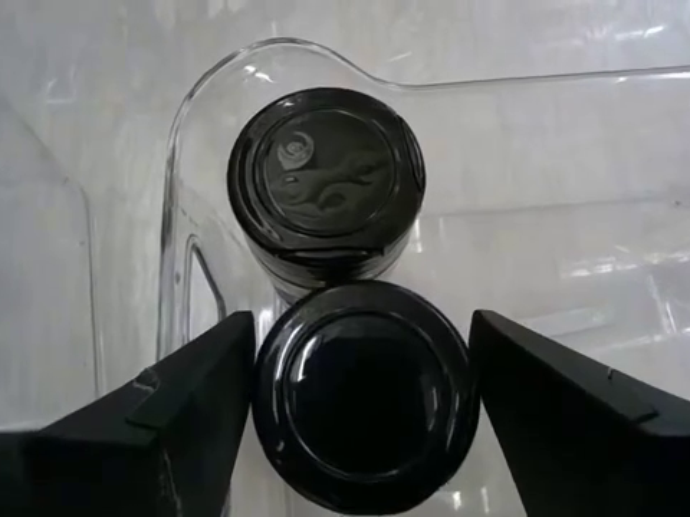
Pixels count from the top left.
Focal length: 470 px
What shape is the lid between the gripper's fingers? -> The lid is round.
Q: distance between pixel (x=638, y=99) and the black-lidded jar @ (x=361, y=376)? Use a full sentence. -> The distance from pixel (x=638, y=99) to the black-lidded jar @ (x=361, y=376) is 23.2 cm.
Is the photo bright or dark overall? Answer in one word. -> Bright
Please tell me the depth of pixel (x=554, y=488) as seen from the camera. Tell me briefly. -> By my estimate, pixel (x=554, y=488) is 7.9 cm from the camera.
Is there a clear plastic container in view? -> Yes, there is.
